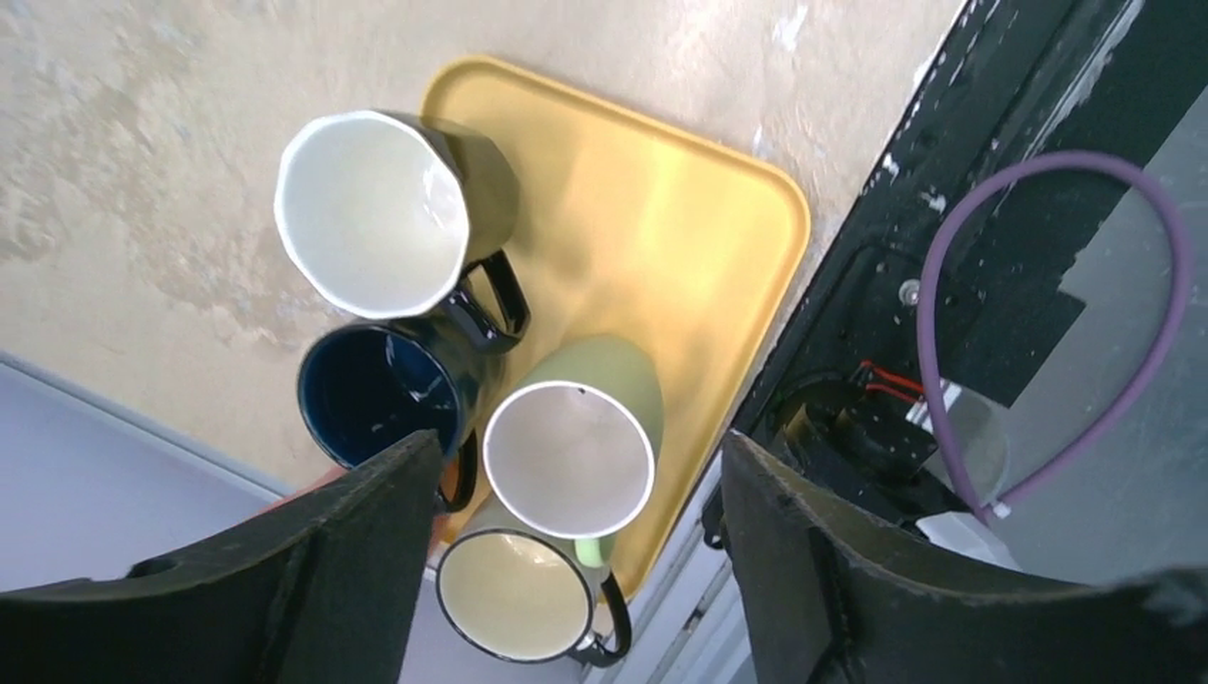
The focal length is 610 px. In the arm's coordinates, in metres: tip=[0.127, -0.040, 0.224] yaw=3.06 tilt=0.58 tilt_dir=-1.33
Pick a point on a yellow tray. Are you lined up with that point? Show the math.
Yellow tray: pixel (670, 214)
Going straight down, the gripper lands at: (672, 281)
Gap right in the picture ≈ -0.002 m
Gap up in the picture ≈ 0.038 m
Picture right, in the arm's axes = (cos(yaw), sin(yaw)) = (cos(3.06), sin(3.06)) = (-0.997, 0.082)
Picture up, in the arm's axes = (-sin(yaw), cos(yaw)) = (-0.082, -0.997)
Move = gap right × picture right + gap up × picture up = -0.002 × (-0.997, 0.082) + 0.038 × (-0.082, -0.997) = (-0.001, -0.038) m
Target = tip + move = (0.127, -0.040) + (-0.001, -0.038) = (0.126, -0.078) m
Distance to move = √((-0.001)² + (-0.038)²) = 0.038 m
Lined up (within 0.02 m)? 0.038 ≥ 0.02, so no
